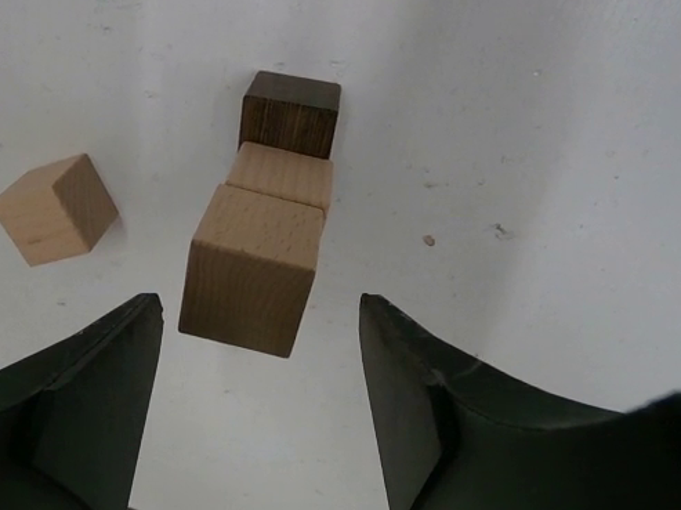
For the tan cube at column 57, row 212 versus the dark brown block at column 290, row 114 in the camera frame, the vertical direction is down.
If the tan cube at column 57, row 212 were picked up and set down at the dark brown block at column 290, row 114, it would have traveled across the image to the right.
toward the light tan block at column 253, row 253, the camera-relative depth direction for the tan cube at column 57, row 212: closer
In this photo, the way the tan cube at column 57, row 212 must go, left or right, to reach the light tan block at column 253, row 253 is right.
